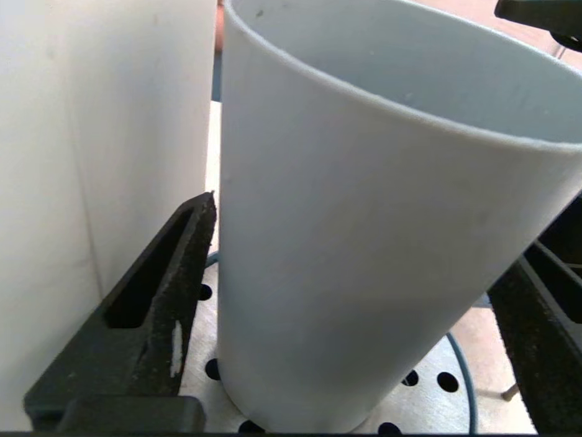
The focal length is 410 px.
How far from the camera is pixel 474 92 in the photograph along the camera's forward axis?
97 mm

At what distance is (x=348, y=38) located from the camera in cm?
10.3

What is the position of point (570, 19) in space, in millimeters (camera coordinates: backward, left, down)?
(-254, -181, -128)

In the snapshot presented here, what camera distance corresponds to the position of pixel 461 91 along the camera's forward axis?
100mm

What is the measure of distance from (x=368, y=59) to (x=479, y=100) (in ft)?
0.100

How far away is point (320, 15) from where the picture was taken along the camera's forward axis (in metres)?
0.097

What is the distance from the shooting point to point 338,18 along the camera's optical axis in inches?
3.91

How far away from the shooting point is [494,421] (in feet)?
0.794

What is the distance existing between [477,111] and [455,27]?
0.021 meters

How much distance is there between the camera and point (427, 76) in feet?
0.342

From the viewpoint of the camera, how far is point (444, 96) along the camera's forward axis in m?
0.103

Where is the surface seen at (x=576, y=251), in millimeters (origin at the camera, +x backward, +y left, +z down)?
(-336, -245, 28)

